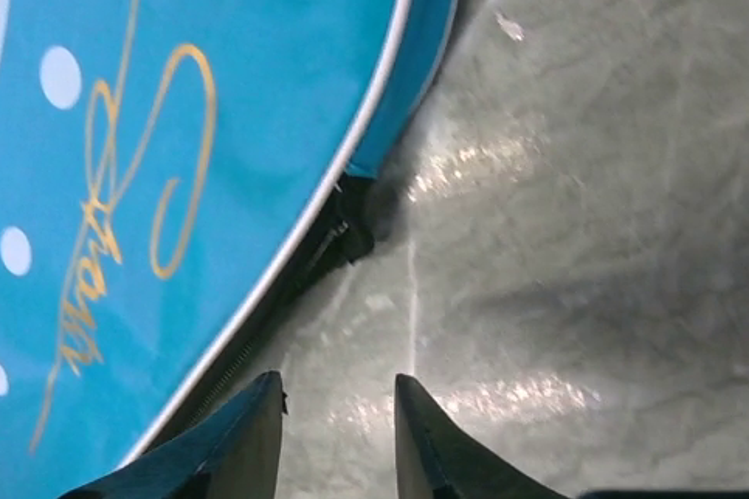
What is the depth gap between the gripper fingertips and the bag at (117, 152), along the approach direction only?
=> 7.9 cm
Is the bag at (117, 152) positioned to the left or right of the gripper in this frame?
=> left
